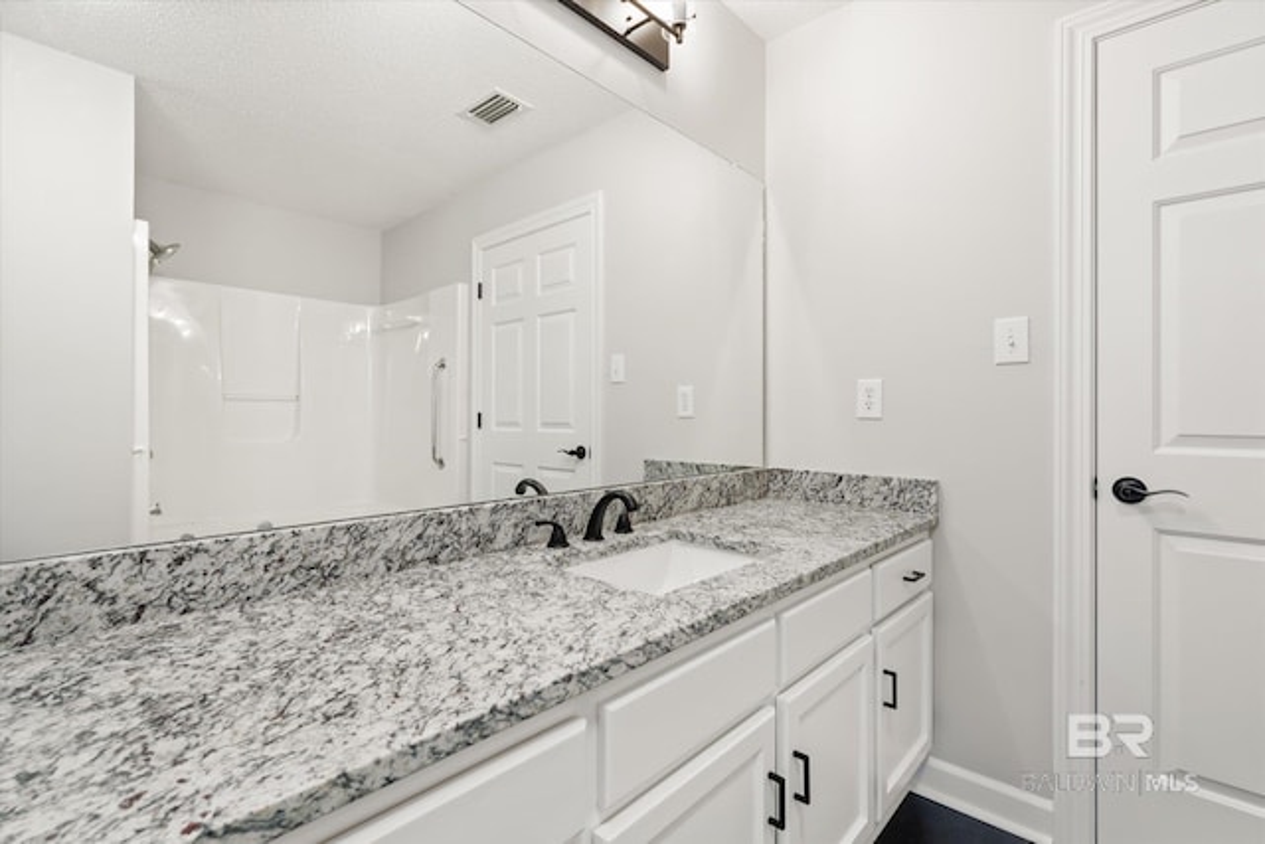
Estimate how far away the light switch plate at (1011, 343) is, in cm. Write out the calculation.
Edges: (1011, 316), (1011, 365)
True size ≈ 13.0 cm
Size in the image = 365 - 316 = 49 px
Focal length ≈ 590 px
Distance = focal length · true size / size in the image = 590 · 13.0 / 49 = 156.5 cm
